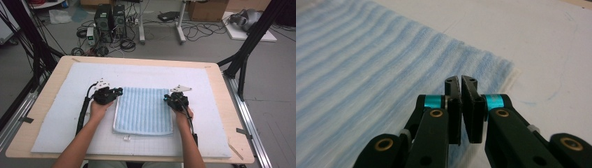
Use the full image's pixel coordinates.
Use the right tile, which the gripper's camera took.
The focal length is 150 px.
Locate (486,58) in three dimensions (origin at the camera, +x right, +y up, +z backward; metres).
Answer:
(0.046, 0.027, -0.160)

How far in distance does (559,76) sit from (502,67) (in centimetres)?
5.4

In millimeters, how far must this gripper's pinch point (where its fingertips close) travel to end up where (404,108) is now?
46

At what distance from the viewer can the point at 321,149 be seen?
108 mm

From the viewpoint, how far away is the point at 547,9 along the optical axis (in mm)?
212

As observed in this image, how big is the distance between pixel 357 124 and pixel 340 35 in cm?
12.2

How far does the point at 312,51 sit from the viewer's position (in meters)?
0.164

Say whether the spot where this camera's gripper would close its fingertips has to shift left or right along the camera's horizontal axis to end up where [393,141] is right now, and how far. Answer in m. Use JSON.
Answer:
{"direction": "left", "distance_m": 0.028}

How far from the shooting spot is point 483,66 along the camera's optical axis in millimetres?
153

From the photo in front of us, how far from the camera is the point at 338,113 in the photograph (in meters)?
0.123

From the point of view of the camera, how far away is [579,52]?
0.165 meters

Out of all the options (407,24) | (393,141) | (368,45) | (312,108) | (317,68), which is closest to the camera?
(393,141)

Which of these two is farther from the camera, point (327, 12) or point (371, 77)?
point (327, 12)

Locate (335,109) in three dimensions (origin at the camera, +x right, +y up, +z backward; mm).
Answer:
(-90, -21, -125)

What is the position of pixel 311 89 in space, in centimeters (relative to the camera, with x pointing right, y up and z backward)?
(-11.8, -0.5, -13.5)

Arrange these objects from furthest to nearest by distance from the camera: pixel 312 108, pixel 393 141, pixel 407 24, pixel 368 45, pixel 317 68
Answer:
pixel 407 24 > pixel 368 45 > pixel 317 68 > pixel 312 108 > pixel 393 141

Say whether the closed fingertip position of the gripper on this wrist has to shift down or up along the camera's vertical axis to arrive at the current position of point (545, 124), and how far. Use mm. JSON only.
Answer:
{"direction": "down", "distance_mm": 24}

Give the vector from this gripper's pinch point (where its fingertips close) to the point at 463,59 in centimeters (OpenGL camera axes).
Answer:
(1.2, 3.4, -4.6)

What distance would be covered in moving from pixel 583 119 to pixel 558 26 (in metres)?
0.127

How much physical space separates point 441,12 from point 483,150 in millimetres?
180

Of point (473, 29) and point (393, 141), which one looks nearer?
point (393, 141)

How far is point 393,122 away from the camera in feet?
0.395

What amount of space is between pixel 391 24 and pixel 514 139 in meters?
0.192

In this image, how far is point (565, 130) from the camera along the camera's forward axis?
118 millimetres

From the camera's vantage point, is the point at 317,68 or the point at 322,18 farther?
the point at 322,18

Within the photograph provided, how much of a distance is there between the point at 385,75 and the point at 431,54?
5.2 cm

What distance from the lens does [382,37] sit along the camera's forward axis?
17.9 centimetres
